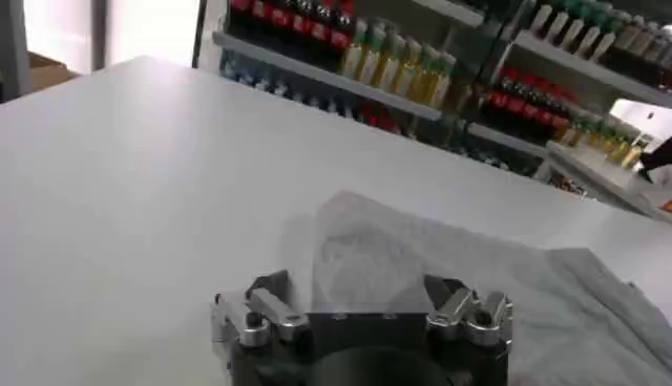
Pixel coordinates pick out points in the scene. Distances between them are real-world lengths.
### Distance, the point at (132, 335) to the point at (363, 127)?
483mm

### Distance, the point at (615, 171) to the point at (347, 122)?
1149mm

### Distance, the point at (335, 200) to the point at (276, 61)?
1036mm

### Work out whether the point at (335, 200) or the point at (363, 127) is the more distant one.
The point at (363, 127)

### Pick the farther one: the point at (231, 27) or the point at (347, 122).
The point at (231, 27)

